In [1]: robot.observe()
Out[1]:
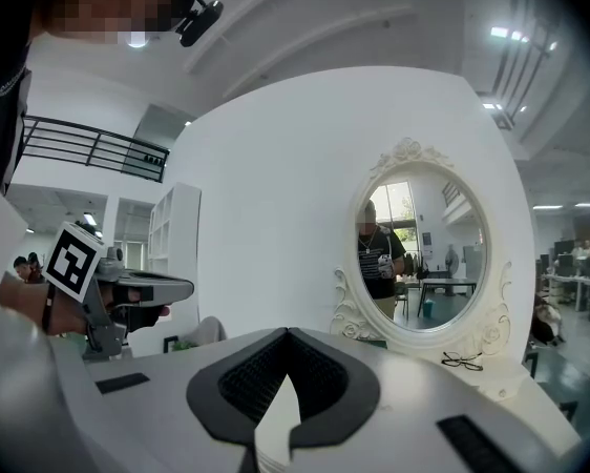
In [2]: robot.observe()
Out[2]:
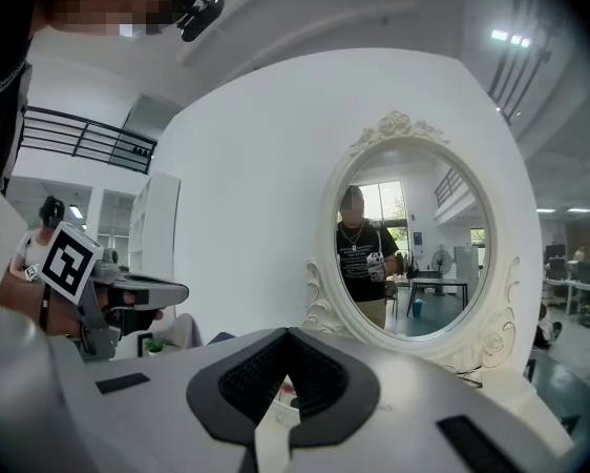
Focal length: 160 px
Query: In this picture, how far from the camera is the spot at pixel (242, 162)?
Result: 74.1 cm.
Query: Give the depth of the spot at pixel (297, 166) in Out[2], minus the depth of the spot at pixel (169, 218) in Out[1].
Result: -51.7 cm.
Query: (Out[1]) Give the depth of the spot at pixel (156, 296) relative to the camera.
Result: 14.8 cm.
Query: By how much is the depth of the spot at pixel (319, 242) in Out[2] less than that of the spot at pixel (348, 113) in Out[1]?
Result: 16.9 cm.
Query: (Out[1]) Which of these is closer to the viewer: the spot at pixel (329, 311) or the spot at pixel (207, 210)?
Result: The spot at pixel (329, 311).
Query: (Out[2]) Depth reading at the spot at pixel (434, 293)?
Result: 34.0 cm.
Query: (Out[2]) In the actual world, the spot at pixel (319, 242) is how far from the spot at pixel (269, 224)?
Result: 22.9 cm.
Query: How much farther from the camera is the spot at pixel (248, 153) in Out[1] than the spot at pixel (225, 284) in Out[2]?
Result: 28.9 cm.
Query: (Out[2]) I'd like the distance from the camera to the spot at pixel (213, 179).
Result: 86.2 cm.
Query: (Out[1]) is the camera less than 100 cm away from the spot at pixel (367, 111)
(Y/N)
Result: Y.
